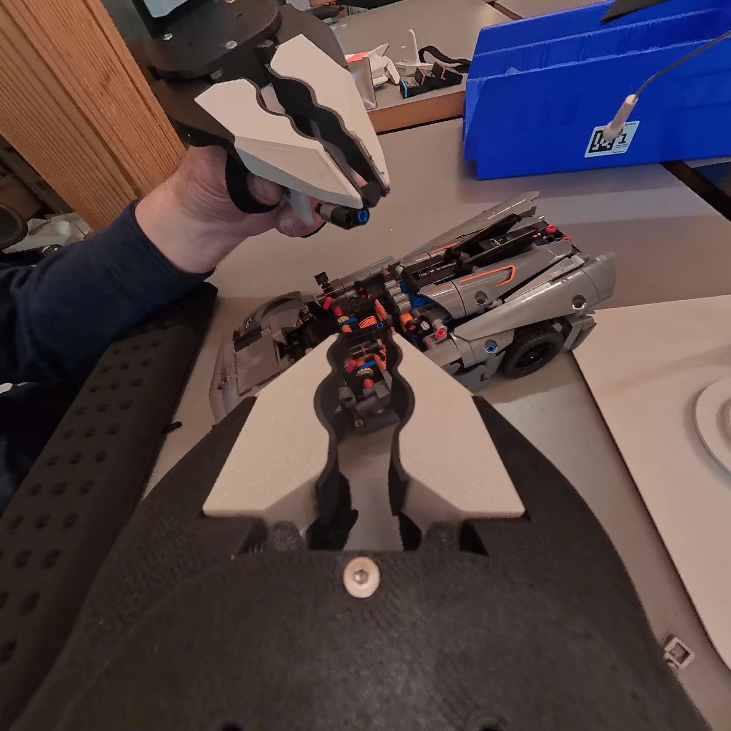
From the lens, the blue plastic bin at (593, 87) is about 29.5 centimetres away.
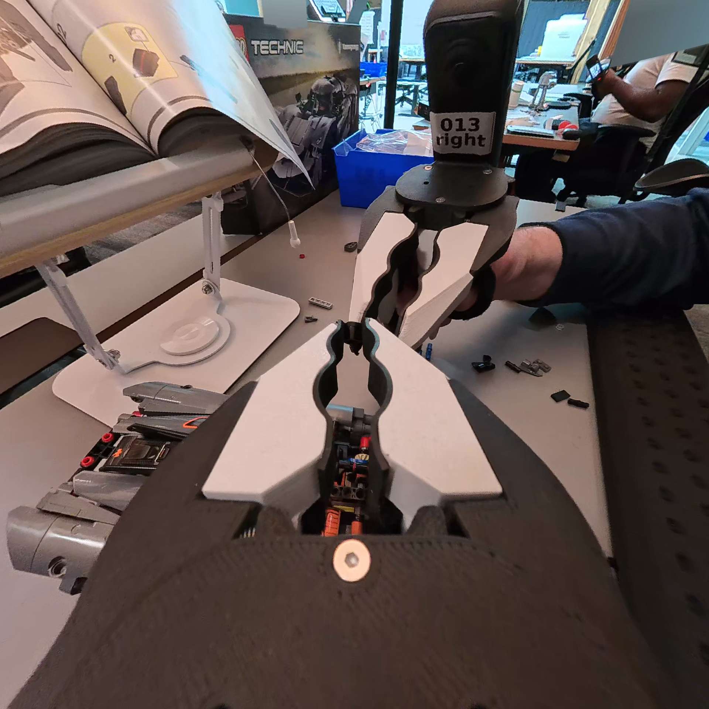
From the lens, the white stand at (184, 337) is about 32.8 centimetres away.
